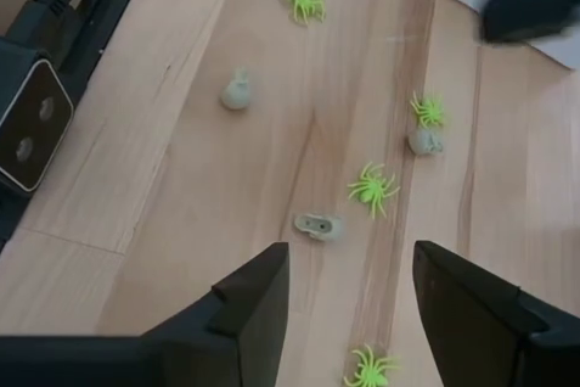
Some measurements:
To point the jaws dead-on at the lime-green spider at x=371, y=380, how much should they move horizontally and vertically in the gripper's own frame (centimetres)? 2.0 cm to the right, then 10.7 cm down.
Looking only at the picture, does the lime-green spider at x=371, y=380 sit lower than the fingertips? Yes.
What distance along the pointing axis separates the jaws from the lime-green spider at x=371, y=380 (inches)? ~2.3 in.
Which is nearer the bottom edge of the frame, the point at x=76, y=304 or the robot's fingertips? The point at x=76, y=304.
